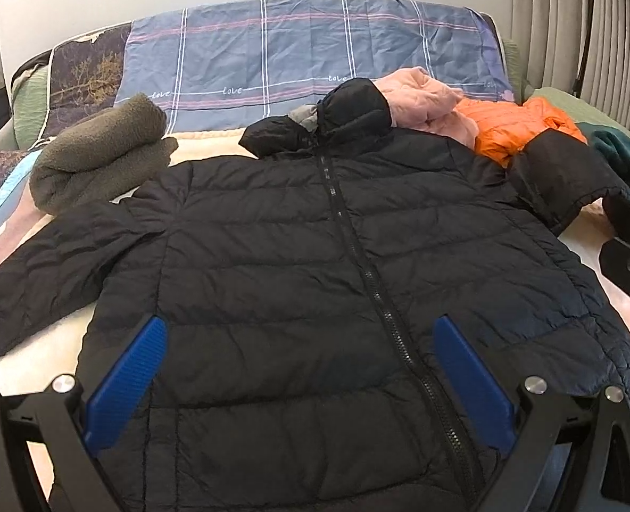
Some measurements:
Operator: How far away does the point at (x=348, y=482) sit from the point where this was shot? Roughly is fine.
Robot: ~6 in
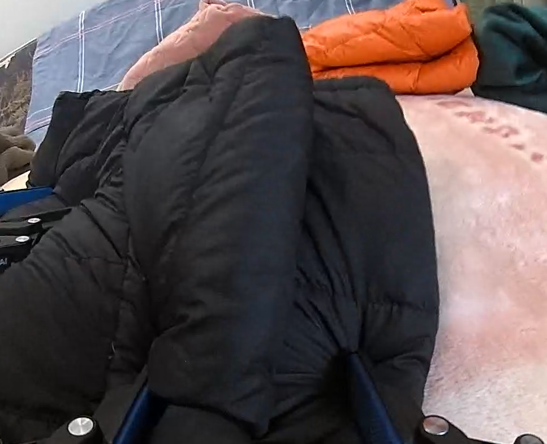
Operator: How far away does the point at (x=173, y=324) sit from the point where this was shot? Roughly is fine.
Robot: ~4 in
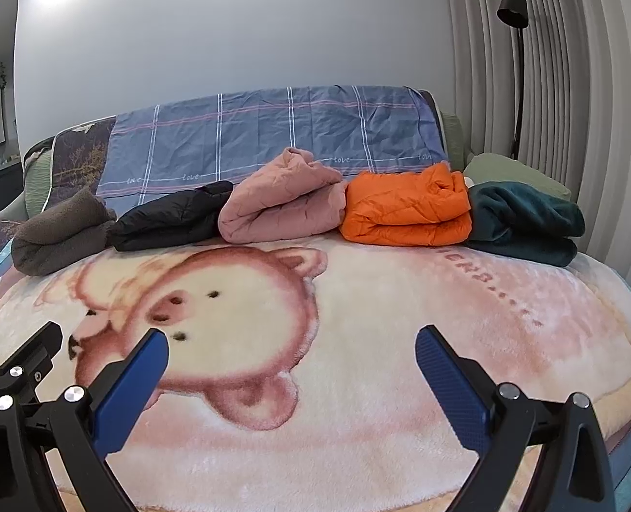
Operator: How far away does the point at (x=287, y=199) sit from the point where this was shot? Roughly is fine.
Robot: ~20 in
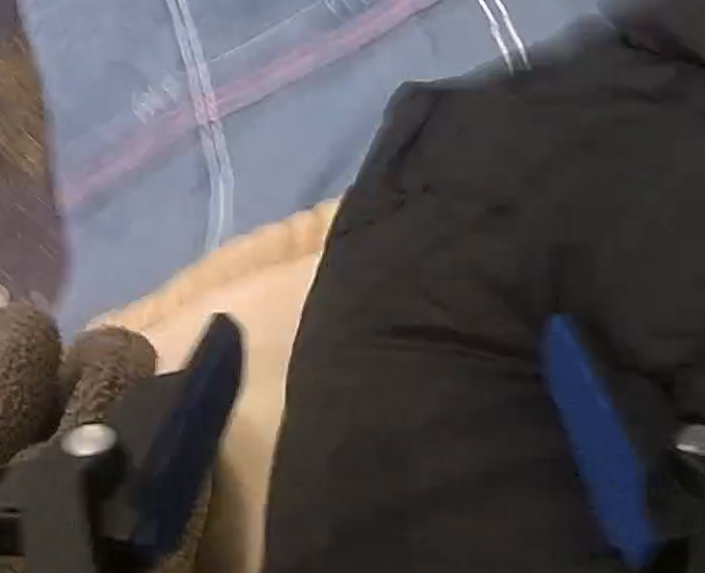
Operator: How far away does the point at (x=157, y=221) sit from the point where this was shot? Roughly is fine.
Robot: ~25 in
